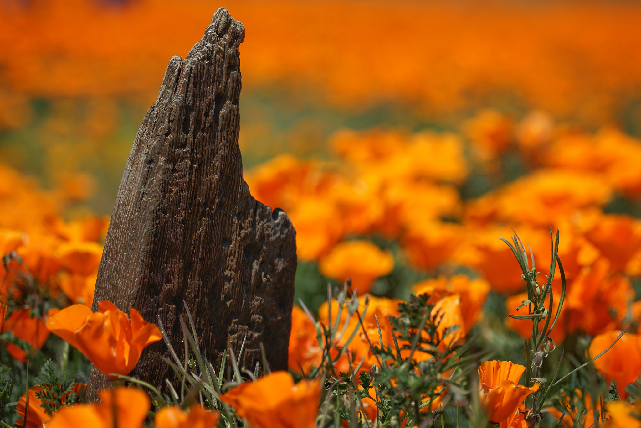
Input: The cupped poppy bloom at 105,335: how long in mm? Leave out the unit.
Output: 49
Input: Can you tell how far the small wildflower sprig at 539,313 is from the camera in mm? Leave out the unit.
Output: 308
